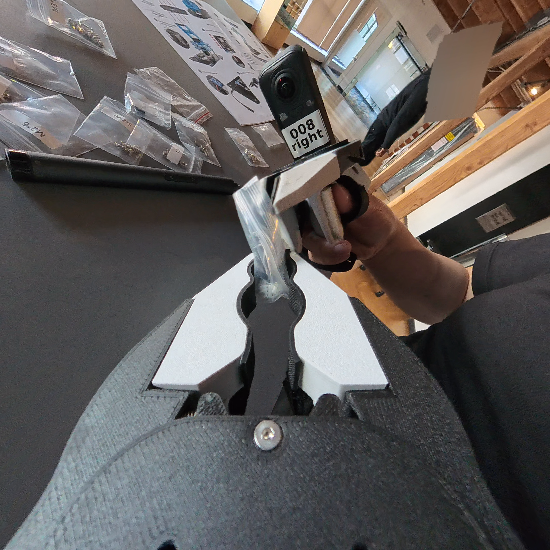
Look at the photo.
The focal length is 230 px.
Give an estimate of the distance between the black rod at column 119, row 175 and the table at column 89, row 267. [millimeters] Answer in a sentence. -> The actual distance between the black rod at column 119, row 175 and the table at column 89, row 267 is close to 69 mm.
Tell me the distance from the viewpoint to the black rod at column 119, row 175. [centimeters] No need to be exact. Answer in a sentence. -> The camera sees the black rod at column 119, row 175 at a depth of 16 cm.
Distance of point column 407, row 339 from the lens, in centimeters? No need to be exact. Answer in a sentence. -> Along the camera's viewing axis, point column 407, row 339 is 26 cm out.
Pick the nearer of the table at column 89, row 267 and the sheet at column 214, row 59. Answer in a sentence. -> Measured from the camera, the closer of the table at column 89, row 267 and the sheet at column 214, row 59 is the table.
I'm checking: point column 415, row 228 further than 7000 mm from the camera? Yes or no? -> no
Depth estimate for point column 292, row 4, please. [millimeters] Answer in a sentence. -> Looking through the camera, point column 292, row 4 is about 4636 mm away.
